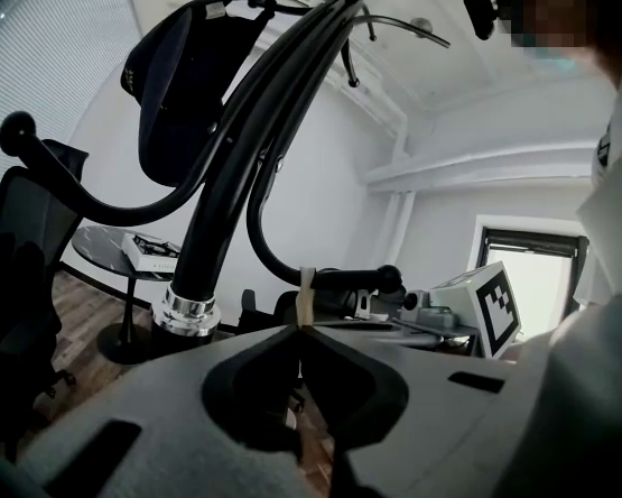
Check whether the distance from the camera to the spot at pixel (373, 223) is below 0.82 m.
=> No.
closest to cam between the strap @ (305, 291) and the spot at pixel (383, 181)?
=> strap @ (305, 291)
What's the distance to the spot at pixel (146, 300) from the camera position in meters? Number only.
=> 1.11
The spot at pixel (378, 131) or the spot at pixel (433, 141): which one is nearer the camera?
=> spot at pixel (433, 141)
